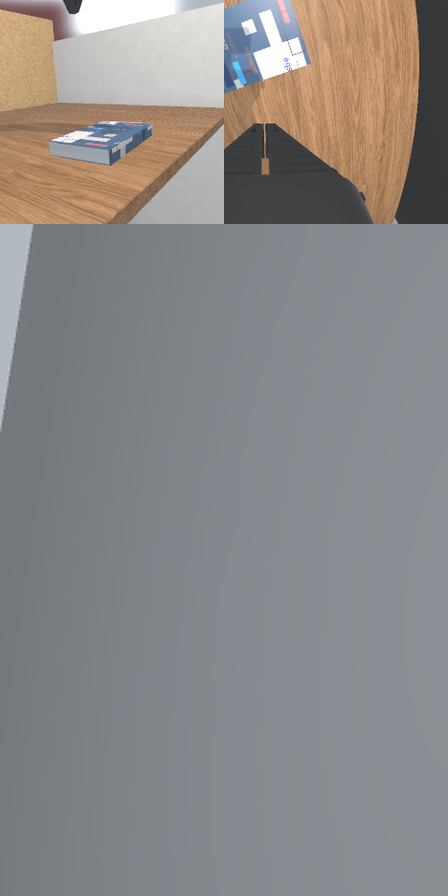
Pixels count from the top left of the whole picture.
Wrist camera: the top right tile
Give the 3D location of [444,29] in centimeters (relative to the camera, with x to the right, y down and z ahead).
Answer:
(31.2, -20.8, 49.9)

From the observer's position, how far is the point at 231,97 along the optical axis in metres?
0.404

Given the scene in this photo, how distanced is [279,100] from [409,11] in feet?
1.215

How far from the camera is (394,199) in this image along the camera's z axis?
74.2 cm

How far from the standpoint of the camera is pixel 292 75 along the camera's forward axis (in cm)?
42.6

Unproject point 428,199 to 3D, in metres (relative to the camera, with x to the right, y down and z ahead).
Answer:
(0.380, 0.330, 0.728)

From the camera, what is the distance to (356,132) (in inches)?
21.27

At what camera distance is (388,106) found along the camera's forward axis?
21.09 inches

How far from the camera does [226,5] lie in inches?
12.71

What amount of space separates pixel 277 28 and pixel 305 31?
0.067 m

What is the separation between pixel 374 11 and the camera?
1.382ft

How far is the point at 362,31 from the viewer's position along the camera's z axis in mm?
432

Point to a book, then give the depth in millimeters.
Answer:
(244,43), 340 millimeters
